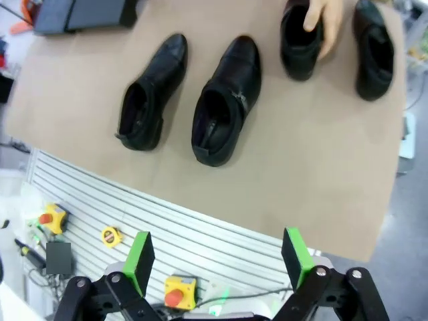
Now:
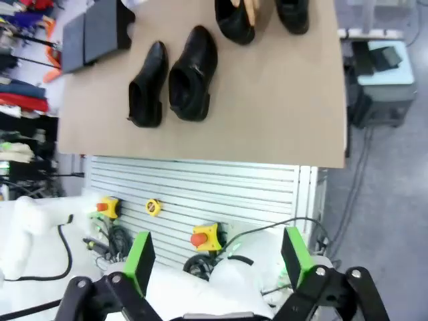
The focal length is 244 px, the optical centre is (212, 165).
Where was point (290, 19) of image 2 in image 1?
[374, 84]
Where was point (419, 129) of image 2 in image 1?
[392, 195]
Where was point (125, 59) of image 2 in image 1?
[122, 41]
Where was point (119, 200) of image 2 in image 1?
[66, 213]
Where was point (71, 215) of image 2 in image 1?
[7, 221]
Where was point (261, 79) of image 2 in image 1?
[312, 138]
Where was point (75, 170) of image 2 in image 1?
[14, 139]
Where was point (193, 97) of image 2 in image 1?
[228, 139]
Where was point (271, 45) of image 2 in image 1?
[333, 99]
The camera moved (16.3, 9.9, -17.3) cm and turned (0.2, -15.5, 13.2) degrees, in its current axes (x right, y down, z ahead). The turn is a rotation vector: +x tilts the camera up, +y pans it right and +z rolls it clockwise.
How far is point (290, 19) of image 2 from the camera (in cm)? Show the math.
Same point in image 1: (374, 84)
Lens distortion: too large to triangulate
Estimated depth: about 43.5 cm
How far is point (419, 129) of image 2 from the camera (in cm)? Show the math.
Same point in image 1: (392, 195)
Lens distortion: too large to triangulate
Estimated depth: about 96.5 cm
